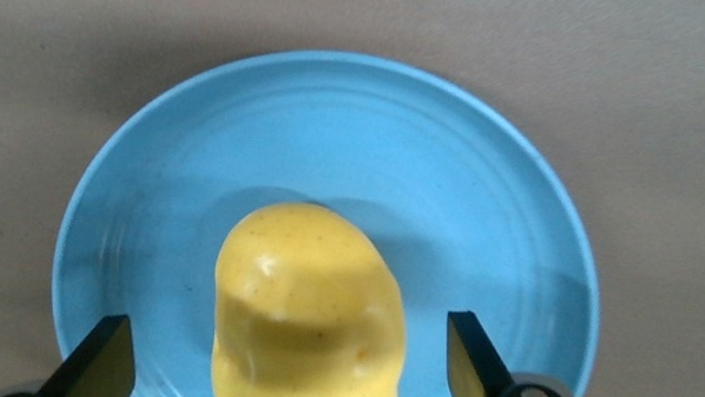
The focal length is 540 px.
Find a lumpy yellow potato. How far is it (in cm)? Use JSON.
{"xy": [307, 329], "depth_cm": 16.0}
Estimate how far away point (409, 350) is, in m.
0.201
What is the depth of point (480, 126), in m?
0.178
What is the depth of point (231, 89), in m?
0.183
